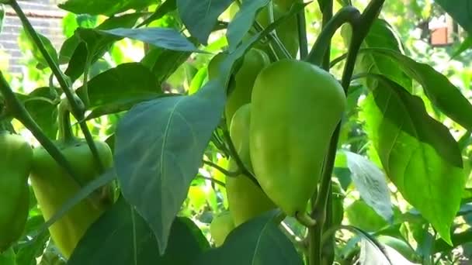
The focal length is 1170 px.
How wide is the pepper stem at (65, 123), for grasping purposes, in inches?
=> 0.3 in.
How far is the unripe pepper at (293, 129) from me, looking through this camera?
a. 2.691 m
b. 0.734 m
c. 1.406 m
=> b. 0.734 m
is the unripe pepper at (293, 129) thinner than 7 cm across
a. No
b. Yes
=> b. Yes
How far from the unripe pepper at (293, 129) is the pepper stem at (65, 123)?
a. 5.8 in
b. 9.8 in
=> b. 9.8 in
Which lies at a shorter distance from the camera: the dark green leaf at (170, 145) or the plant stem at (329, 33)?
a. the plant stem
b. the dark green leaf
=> b. the dark green leaf
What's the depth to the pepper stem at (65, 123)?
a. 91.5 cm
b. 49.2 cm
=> a. 91.5 cm
